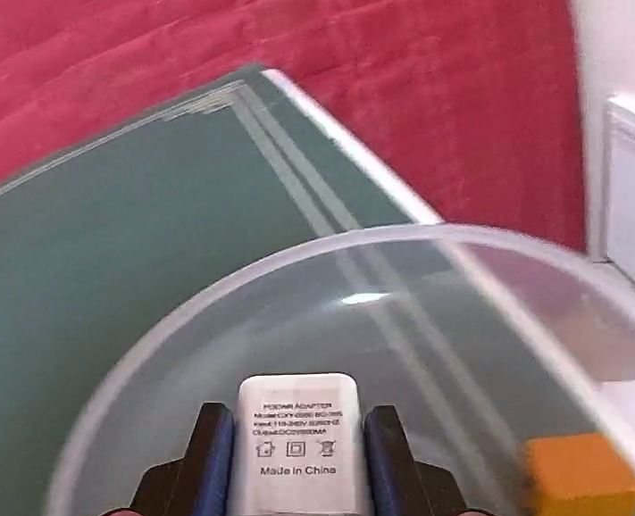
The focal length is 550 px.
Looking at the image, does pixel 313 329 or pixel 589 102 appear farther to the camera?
pixel 589 102

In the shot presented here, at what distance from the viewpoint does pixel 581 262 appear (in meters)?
0.19

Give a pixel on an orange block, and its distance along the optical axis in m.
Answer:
[584,489], 0.124 m

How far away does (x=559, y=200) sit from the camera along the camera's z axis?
91.5 centimetres

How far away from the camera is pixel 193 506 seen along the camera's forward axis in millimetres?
79

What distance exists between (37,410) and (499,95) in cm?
73.2

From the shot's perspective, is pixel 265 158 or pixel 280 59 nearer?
pixel 265 158

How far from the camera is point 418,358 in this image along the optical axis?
0.727 ft

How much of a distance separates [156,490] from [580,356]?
17.3 cm

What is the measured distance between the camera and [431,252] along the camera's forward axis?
0.769 ft

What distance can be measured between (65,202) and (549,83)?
71.5 cm

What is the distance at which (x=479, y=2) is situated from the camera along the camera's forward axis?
0.68 meters

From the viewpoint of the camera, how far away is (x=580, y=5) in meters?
0.74

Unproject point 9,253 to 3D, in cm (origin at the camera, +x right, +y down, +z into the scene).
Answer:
(-26.1, -0.6, 41.6)

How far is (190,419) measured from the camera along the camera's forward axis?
0.22 metres

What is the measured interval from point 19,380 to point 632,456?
30.7 cm

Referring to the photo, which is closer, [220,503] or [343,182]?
[220,503]

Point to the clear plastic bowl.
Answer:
(633, 297)

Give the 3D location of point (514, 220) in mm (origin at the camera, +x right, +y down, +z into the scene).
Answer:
(334, -66, 892)

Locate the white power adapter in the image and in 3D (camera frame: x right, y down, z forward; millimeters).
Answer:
(298,446), at (-4, 38, 106)
